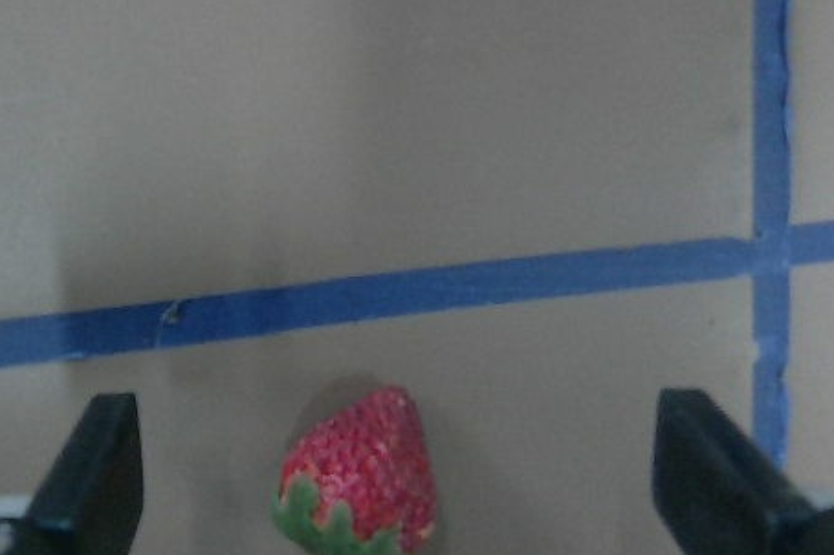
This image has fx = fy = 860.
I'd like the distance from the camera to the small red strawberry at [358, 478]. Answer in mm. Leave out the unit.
161
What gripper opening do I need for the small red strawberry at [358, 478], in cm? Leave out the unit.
3
